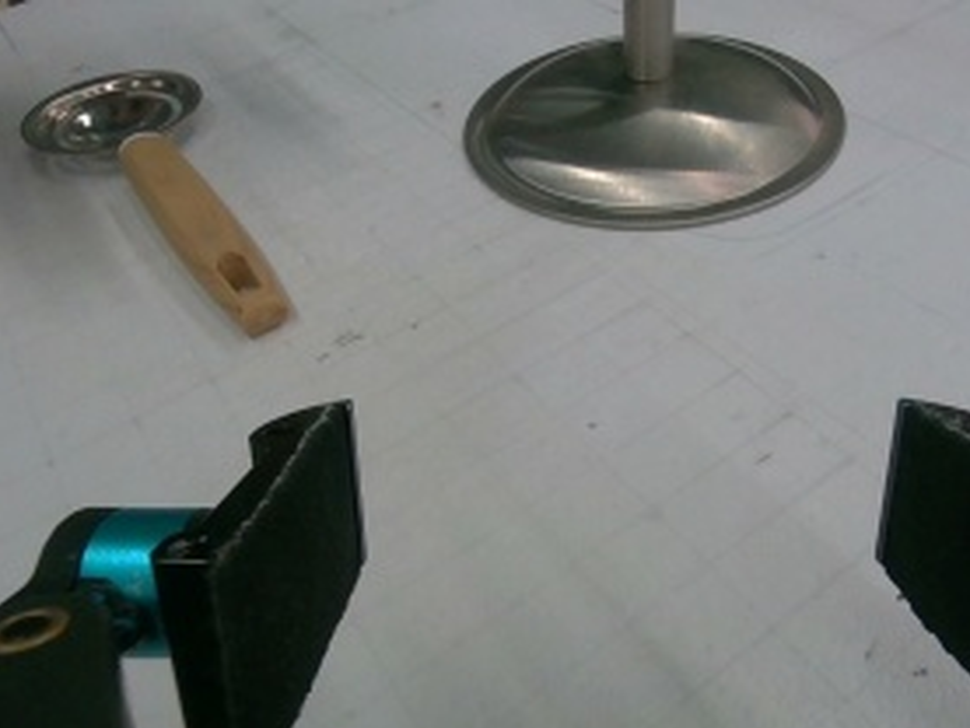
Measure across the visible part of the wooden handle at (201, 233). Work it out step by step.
True span ≈ 2.1 cm
Opposite edges: (179, 250), (229, 213)
Apparent span = sqrt((229 - 179)^2 + (250 - 213)^2) = 62 px
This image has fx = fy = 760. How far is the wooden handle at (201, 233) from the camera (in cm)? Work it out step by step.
Distance = focal length * true span / apparent span = 760 * 2.1 / 62 = 25.7 cm
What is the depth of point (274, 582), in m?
0.07
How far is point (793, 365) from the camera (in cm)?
21.0
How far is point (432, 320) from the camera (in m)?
0.24
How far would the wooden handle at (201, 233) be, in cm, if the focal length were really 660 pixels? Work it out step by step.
Distance = focal length * true span / apparent span = 660 * 2.1 / 62 = 22.4 cm
